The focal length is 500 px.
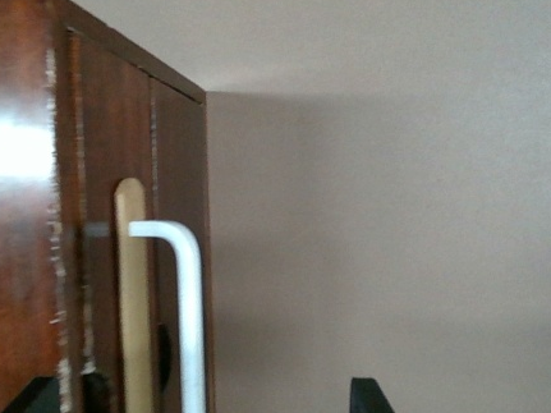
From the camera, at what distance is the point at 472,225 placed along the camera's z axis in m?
0.362

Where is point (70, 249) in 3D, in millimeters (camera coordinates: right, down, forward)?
(-79, 17, 184)

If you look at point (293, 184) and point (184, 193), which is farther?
point (293, 184)

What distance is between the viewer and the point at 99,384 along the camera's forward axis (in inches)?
7.86

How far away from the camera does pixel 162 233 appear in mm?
227

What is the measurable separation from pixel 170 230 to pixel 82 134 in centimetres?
5.9

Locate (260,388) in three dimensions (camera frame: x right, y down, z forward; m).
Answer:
(-0.013, 0.144, 0.389)

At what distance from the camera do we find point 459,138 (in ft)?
1.186

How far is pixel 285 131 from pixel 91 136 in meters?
0.198

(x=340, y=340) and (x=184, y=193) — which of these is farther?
(x=340, y=340)

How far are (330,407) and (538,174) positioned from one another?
226mm

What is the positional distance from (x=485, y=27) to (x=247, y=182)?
7.83 inches

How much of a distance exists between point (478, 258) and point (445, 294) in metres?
0.034

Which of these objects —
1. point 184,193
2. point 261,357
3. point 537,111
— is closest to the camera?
point 184,193

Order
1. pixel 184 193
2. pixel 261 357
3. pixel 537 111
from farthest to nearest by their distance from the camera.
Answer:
pixel 261 357 > pixel 537 111 > pixel 184 193

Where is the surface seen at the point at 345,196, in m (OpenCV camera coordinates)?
(0.051, -0.007, 0.374)

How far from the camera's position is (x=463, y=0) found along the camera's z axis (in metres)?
0.357

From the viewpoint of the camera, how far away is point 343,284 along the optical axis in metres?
0.377

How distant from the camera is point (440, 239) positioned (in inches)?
14.39

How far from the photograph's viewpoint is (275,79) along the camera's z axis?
0.378 m

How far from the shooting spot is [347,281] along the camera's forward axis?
1.234ft

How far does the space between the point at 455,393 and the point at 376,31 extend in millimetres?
269

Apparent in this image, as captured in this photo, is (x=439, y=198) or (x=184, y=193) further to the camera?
(x=439, y=198)
